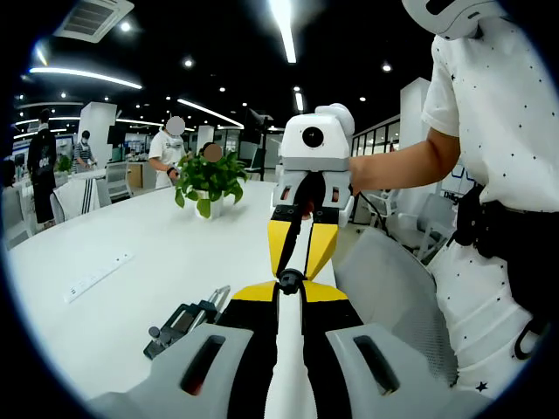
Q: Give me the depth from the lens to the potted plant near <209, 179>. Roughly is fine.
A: 0.72m
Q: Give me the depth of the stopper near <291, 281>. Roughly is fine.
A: 0.11m
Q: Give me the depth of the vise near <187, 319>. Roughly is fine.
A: 0.24m
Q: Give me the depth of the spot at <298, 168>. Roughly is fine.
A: 0.21m
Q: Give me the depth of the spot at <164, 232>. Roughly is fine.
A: 0.58m
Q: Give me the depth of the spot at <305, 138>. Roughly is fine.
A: 0.19m
